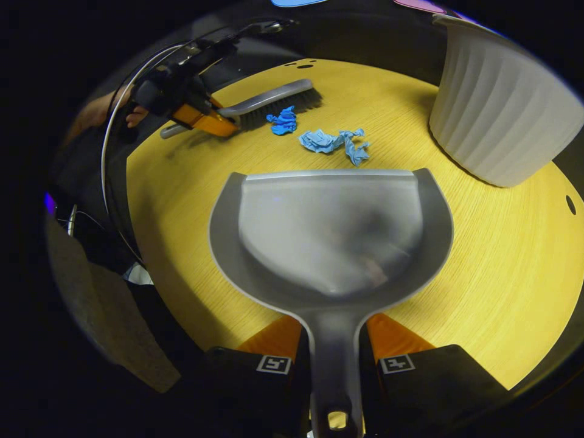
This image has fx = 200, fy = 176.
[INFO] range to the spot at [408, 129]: 0.21 meters
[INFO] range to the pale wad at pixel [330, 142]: 0.22 meters
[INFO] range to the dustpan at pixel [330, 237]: 0.17 meters
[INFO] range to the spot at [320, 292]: 0.15 meters
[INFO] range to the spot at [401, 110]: 0.23 meters
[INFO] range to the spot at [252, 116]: 0.28 meters
